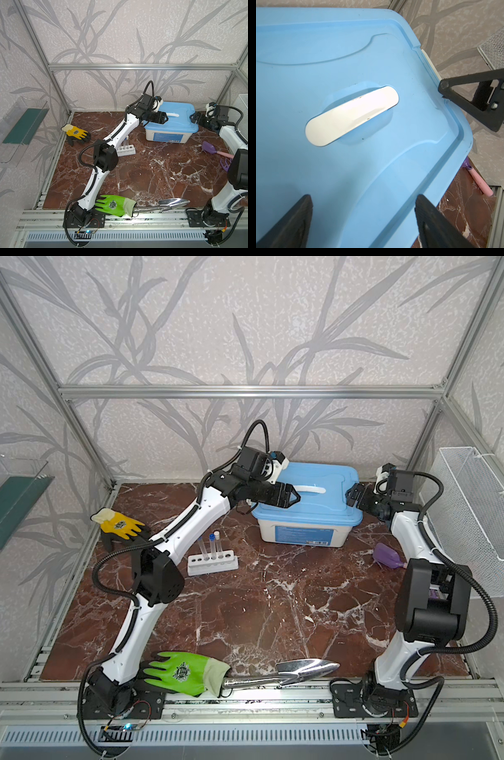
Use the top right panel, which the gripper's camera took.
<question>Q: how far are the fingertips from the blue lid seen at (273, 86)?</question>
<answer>Roughly 108 mm.</answer>
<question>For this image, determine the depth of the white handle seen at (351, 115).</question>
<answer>Depth: 133 mm.</answer>
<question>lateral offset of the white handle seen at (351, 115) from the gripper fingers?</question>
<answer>From here, 10 mm to the left.</answer>
